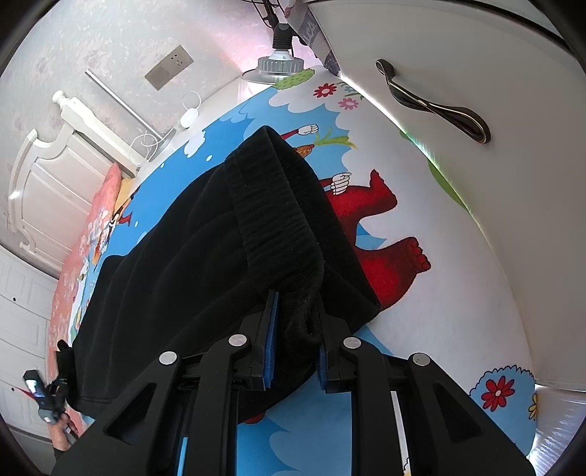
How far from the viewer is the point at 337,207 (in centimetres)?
17.9

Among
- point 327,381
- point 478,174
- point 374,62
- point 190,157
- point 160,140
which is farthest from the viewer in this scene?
point 160,140

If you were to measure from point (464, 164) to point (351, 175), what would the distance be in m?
0.098

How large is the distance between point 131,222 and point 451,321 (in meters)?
0.537

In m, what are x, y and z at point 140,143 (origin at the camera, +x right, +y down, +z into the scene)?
(-0.650, -0.416, 0.719)

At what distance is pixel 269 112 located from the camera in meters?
0.305

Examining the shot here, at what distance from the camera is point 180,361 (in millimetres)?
64

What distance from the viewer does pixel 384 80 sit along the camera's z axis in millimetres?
159

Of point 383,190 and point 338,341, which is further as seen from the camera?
point 383,190

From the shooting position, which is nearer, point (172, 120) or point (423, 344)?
point (423, 344)

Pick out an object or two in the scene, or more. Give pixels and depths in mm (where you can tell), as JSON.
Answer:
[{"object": "lamp", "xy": [280, 66], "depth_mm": 392}, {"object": "black pants", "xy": [176, 256]}, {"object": "wall socket", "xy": [169, 68], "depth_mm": 516}, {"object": "white headboard", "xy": [55, 165]}, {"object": "dark handle", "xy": [431, 106], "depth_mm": 98}, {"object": "colourful cartoon sheet", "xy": [421, 205], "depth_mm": 147}]

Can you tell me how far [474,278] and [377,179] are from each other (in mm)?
109

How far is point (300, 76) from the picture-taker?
32.8cm

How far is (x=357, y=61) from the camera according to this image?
0.614 feet

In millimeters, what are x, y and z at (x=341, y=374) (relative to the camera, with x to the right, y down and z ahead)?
(16, 44, 66)

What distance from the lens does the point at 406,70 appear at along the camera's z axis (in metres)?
0.114

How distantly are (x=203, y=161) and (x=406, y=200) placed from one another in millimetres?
309

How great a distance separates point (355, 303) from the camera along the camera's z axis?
0.403ft
